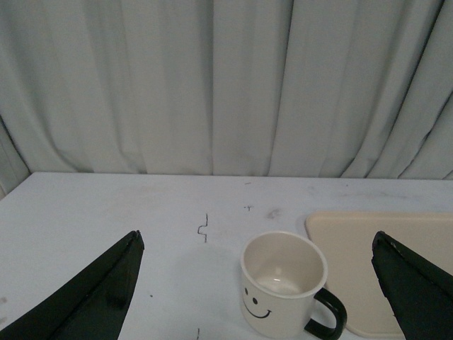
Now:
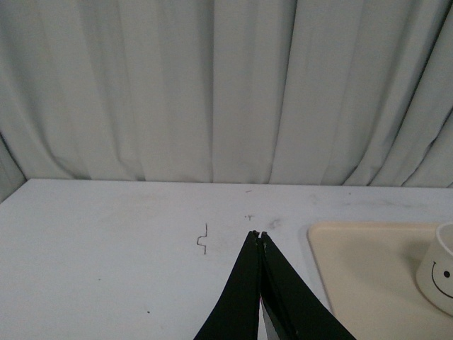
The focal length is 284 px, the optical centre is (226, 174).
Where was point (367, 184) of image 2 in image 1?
[364, 176]
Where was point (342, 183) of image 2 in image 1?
[340, 175]
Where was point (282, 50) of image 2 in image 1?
[280, 44]
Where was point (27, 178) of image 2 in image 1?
[31, 172]
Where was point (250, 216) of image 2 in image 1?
[249, 206]
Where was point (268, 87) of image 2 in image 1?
[267, 80]
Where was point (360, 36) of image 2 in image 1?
[356, 30]
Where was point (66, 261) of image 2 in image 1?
[71, 249]
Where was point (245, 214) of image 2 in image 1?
[245, 205]
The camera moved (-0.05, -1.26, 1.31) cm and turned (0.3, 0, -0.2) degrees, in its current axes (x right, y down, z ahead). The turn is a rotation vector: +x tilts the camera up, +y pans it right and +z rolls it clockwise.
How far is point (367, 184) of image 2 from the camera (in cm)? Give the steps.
Same point in image 1: (364, 176)
Lens distortion: small
With the camera's turn undone = (364, 176) rotated by (-0.3, 0, 0.2) degrees = (364, 178)
Parallax in y = 178 − 184 = -6 px, too small to triangulate
Depth ≈ 61.2 cm
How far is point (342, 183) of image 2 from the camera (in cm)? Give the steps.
Same point in image 1: (340, 175)
Lens distortion: small
With the camera's turn undone = (340, 175) rotated by (-0.3, 0, 0.2) degrees = (340, 177)
Parallax in y = 177 − 183 = -6 px, too small to triangulate
Depth ≈ 61.1 cm
